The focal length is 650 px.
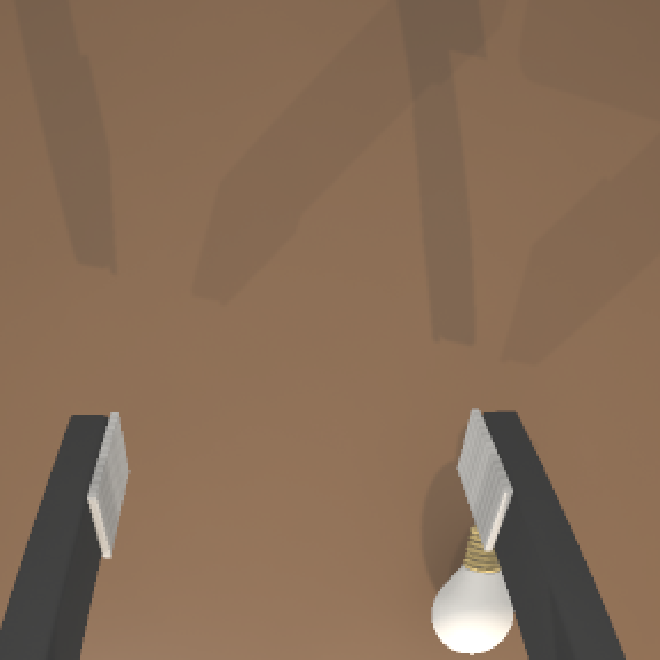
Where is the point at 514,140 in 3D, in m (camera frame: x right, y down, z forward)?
(0.063, -0.063, 0.206)

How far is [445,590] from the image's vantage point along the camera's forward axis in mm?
184

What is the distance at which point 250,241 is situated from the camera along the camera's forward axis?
20.6 centimetres

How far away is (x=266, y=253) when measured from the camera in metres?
0.205

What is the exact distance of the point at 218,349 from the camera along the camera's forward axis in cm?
20.4

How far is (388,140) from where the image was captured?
20.6 centimetres

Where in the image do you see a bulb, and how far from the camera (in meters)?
[473, 603], 0.175 meters

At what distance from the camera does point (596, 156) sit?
20.5 centimetres

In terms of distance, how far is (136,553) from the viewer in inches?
7.91

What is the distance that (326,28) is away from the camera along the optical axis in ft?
0.686
